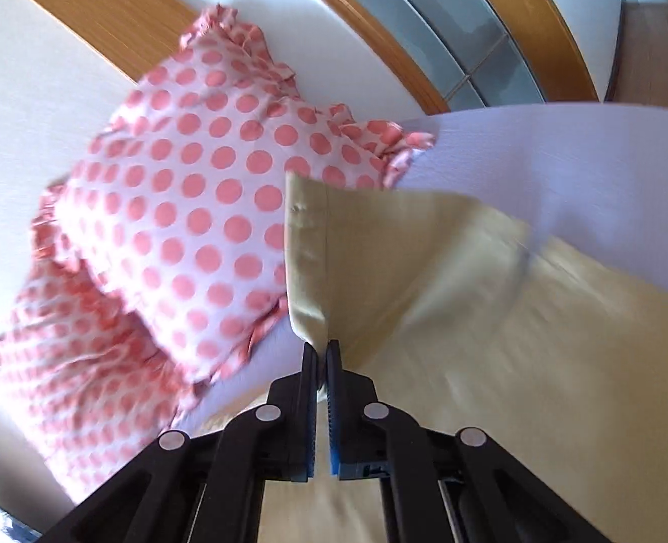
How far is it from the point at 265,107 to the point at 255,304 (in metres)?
0.223

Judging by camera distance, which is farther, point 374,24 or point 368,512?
point 374,24

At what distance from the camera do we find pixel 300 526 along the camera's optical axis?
0.454 feet

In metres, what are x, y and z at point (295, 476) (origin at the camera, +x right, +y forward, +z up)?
(-0.009, 0.064, -0.051)

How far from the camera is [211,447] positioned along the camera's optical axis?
67 mm

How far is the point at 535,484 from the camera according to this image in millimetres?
47

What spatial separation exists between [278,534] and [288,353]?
6.47 inches

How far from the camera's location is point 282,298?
13.49 inches

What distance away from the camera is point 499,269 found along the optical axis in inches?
6.42

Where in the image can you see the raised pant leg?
(322, 257)

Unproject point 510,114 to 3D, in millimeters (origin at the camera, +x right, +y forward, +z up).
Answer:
(183, 253, 160)

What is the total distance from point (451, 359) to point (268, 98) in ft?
1.076

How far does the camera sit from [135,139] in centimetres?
29.9

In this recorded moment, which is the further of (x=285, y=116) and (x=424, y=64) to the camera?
(x=424, y=64)

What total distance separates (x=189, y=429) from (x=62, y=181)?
1.476 feet

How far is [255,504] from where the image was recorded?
0.163 feet

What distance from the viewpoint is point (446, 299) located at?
0.177 meters

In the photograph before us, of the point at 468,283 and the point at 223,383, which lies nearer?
the point at 468,283
